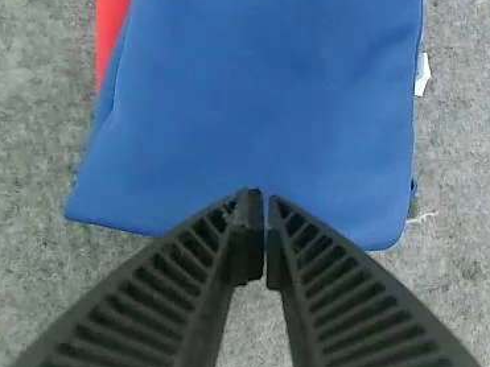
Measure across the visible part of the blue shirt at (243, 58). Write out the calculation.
Real size ≈ 17.9 cm
Opposite edges: (99, 44), (429, 78)
Size in the image = √((429 - 99)² + (78 - 44)²) = 332 px
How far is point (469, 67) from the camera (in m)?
0.38
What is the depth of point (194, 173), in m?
0.26
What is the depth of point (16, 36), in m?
0.30
